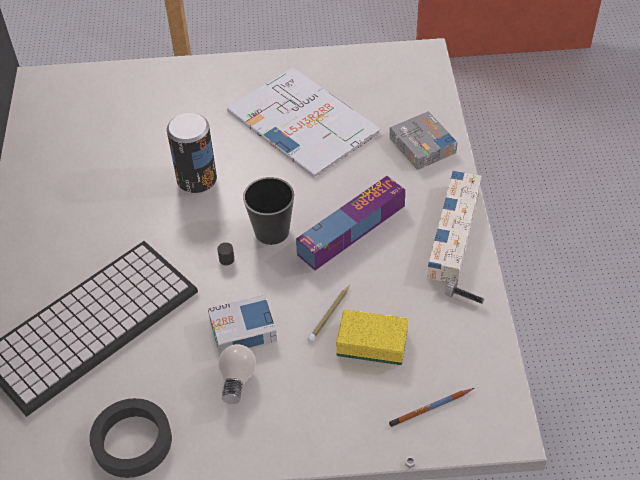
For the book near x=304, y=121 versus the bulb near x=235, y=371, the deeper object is the book.
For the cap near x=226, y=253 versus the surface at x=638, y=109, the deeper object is the surface at x=638, y=109.
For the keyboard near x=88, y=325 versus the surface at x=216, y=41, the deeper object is the surface at x=216, y=41.
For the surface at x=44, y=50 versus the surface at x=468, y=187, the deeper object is the surface at x=44, y=50.
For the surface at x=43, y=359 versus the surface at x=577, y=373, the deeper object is the surface at x=577, y=373.
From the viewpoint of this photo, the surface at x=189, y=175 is 1.58 metres away.
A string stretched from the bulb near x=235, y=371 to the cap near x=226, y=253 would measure 0.22 metres.
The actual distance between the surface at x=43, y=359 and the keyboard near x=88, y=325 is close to 0.08 metres.
